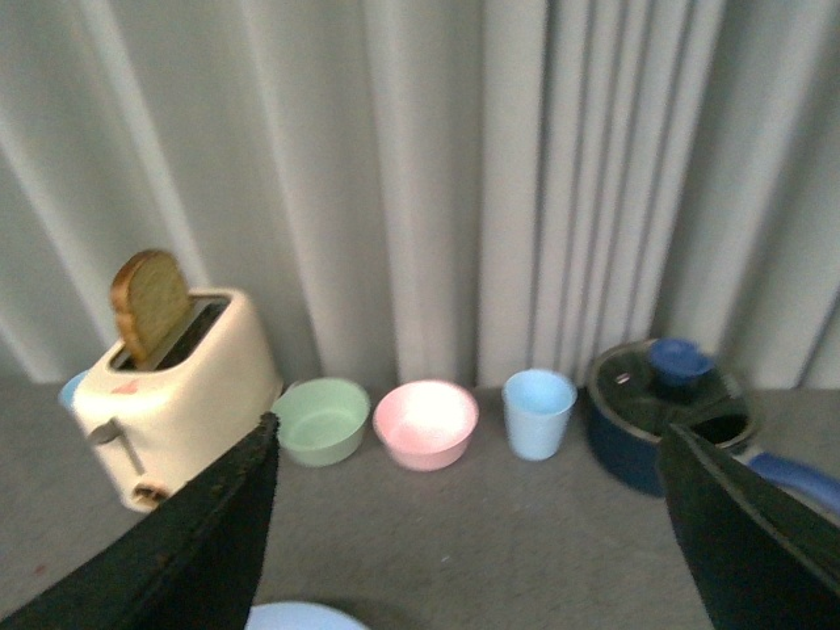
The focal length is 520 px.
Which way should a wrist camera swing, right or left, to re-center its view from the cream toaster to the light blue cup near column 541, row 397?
right
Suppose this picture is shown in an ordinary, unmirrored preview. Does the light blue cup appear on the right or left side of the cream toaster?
right
